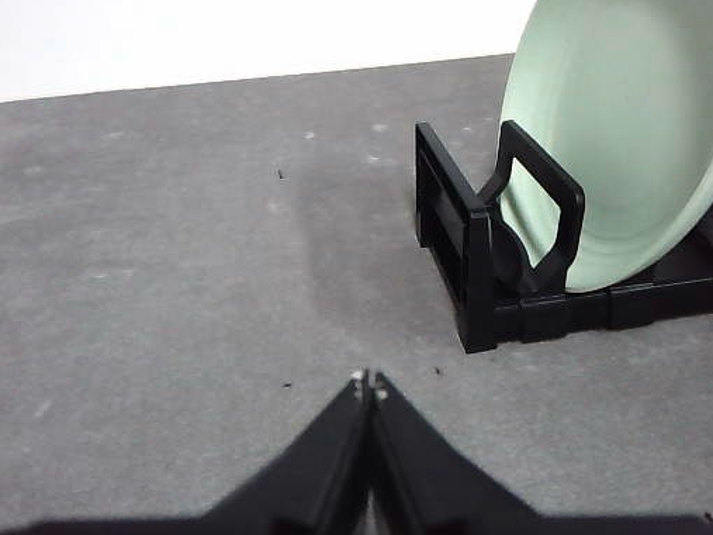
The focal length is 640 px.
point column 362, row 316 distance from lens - 0.350 m.
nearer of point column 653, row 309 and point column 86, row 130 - Point column 653, row 309.
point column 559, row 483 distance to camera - 0.251 m.
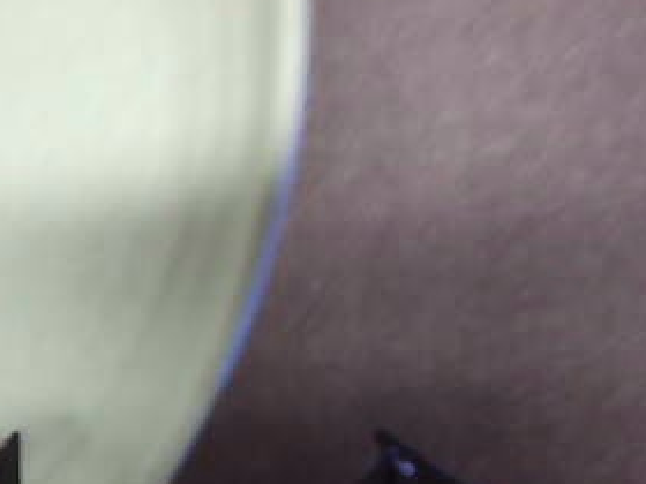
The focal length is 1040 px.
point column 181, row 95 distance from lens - 0.166 m.
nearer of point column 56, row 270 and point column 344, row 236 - Point column 56, row 270.
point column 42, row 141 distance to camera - 0.170 m.
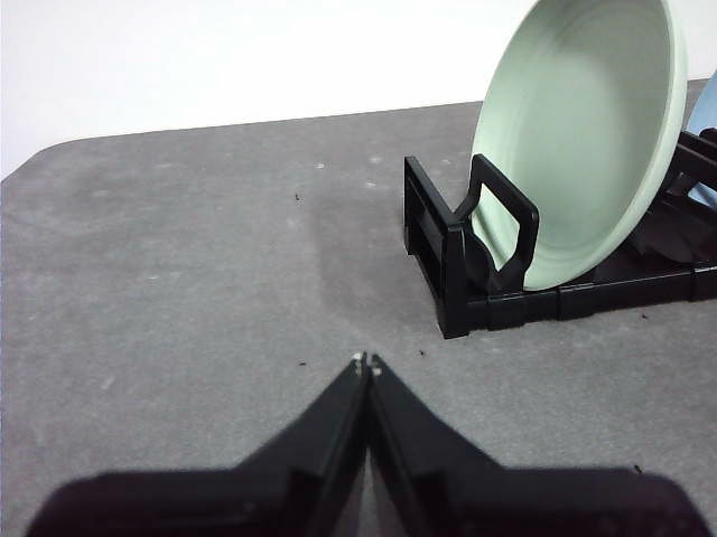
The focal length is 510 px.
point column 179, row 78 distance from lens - 0.695 m.
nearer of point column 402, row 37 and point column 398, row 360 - Point column 398, row 360.
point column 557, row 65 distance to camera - 0.354 m.
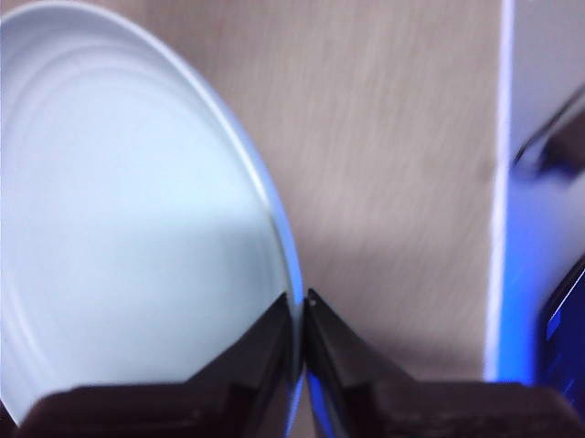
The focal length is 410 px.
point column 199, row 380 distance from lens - 0.079 m.
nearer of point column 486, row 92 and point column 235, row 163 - Point column 235, row 163.
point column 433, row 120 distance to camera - 0.267 m.
